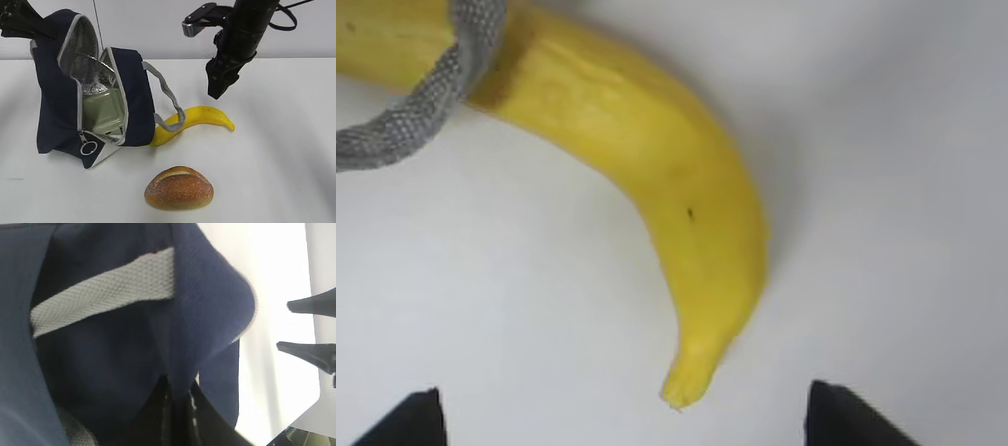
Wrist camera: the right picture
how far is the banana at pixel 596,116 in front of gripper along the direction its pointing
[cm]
11.9 cm
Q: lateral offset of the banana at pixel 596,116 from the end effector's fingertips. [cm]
0.6 cm to the left
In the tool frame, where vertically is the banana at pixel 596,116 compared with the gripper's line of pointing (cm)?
2.8 cm up
